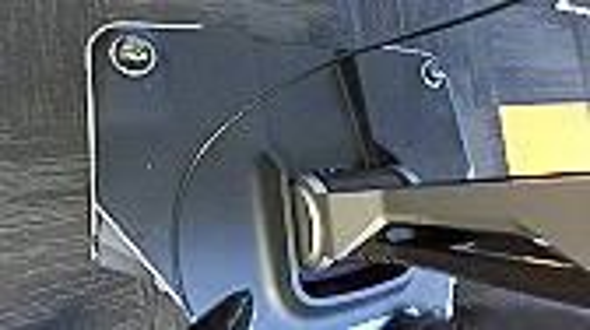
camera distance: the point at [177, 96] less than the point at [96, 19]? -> Yes
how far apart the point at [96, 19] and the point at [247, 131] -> 0.457 metres
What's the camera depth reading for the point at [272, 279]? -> 0.408 metres
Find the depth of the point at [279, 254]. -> 0.414 metres
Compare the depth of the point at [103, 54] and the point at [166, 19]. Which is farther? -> The point at [166, 19]
